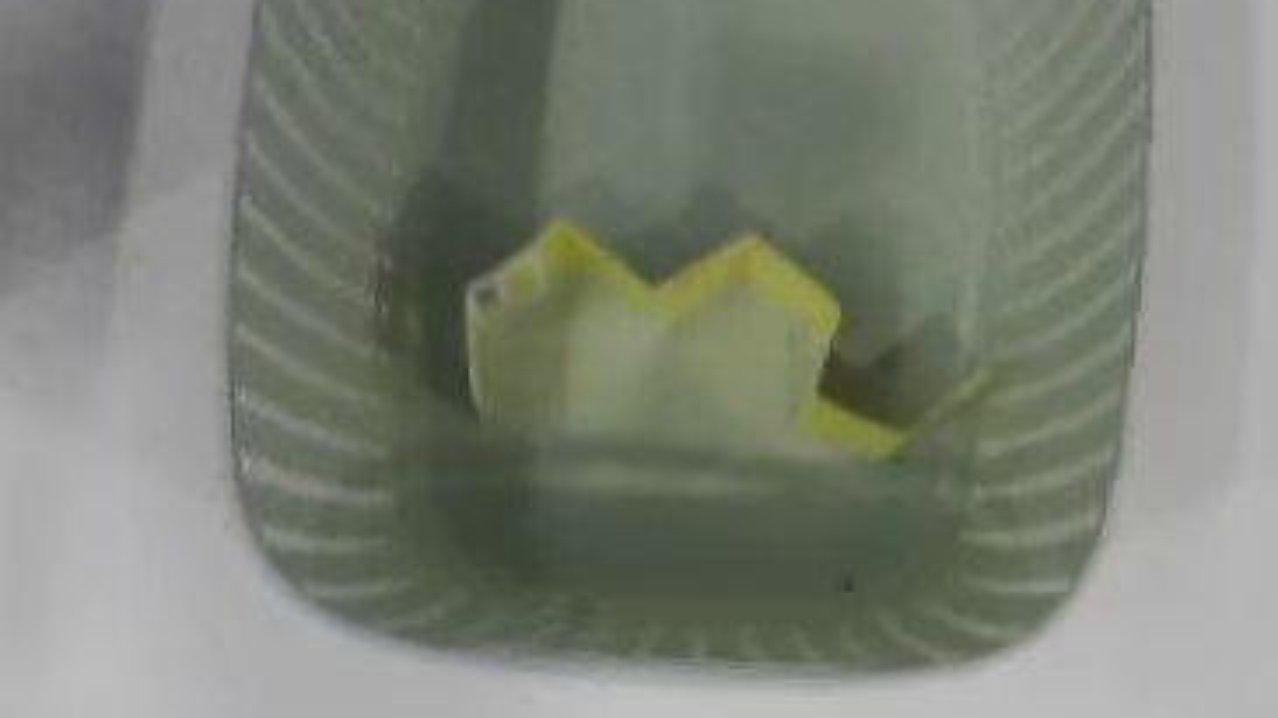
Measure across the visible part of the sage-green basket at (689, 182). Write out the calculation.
True size ≈ 15.8 cm
Opposite edges: (239, 182), (1146, 182)
Size in pixels = 1146 − 239 = 907 px
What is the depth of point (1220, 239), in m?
0.39
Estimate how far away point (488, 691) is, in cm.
36.3
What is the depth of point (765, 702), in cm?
36.7
